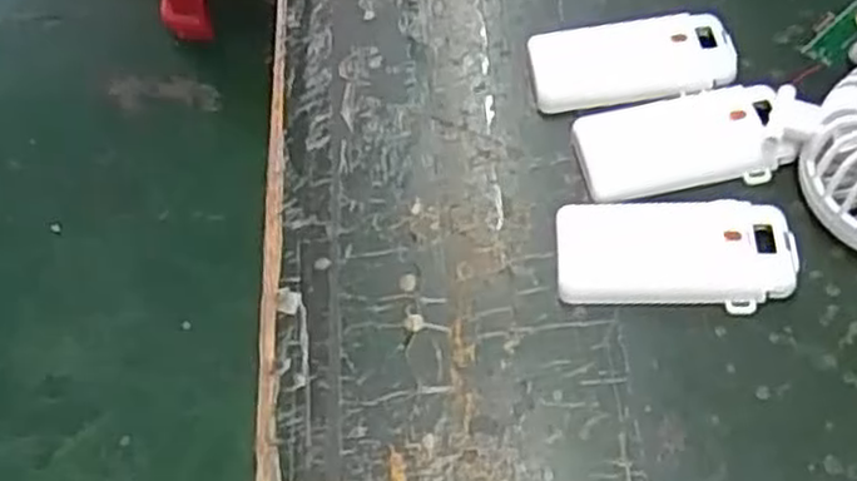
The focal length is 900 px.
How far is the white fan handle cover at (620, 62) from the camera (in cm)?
42.1
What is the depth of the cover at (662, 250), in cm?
36.5
